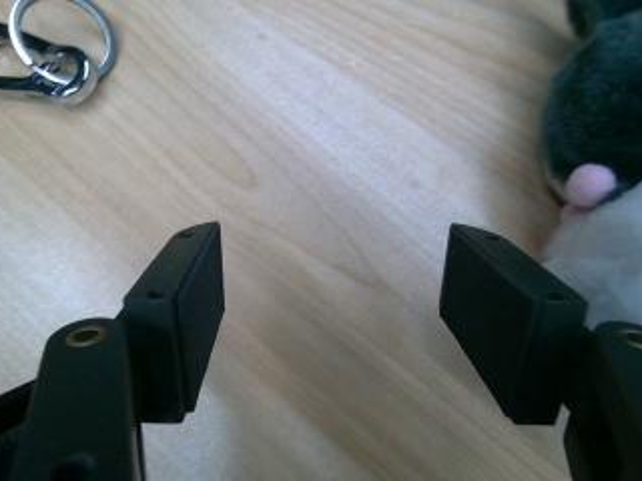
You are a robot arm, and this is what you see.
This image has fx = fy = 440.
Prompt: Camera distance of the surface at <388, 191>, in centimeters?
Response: 13.4 cm

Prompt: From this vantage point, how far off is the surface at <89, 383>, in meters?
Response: 0.055 m

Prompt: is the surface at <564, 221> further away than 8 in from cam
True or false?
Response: false

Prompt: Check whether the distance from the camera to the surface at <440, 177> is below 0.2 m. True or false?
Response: true

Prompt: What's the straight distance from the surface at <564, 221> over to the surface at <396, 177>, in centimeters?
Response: 4.7 cm

